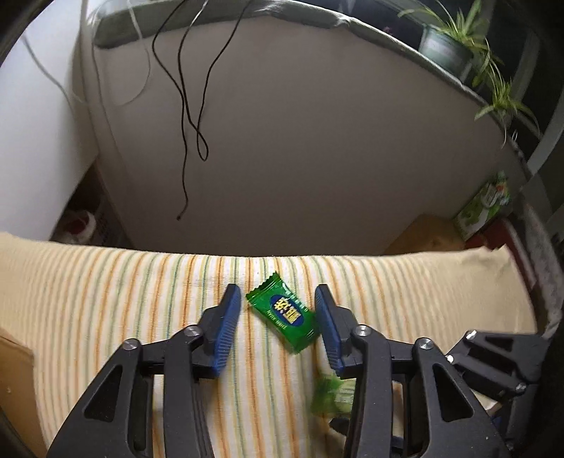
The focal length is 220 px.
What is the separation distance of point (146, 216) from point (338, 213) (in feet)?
1.731

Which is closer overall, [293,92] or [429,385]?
[429,385]

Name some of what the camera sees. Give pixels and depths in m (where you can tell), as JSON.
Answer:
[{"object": "dark green candy packet", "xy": [283, 310], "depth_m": 0.116}, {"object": "green box", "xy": [483, 208]}, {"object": "potted plant", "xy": [454, 38]}, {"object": "striped cloth", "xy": [105, 282], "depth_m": 0.106}]

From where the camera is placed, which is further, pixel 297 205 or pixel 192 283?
pixel 297 205

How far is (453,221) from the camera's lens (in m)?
0.665

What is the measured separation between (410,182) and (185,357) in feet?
2.004

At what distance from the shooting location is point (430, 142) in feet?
1.279

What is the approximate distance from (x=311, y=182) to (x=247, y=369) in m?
0.431

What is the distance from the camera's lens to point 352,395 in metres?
0.094

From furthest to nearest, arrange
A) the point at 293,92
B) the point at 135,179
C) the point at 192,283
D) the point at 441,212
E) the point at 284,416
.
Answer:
the point at 441,212 → the point at 135,179 → the point at 293,92 → the point at 192,283 → the point at 284,416

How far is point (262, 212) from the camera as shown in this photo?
54.2 cm

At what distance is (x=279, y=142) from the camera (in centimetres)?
39.0

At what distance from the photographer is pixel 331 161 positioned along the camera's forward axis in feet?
1.416

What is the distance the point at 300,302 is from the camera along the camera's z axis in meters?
0.120

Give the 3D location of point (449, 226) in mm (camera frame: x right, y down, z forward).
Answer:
(661, -25, 638)

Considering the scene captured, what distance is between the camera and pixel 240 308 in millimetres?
114

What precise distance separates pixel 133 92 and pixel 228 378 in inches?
17.46

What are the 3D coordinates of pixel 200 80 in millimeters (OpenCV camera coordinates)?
(-127, -252, 275)
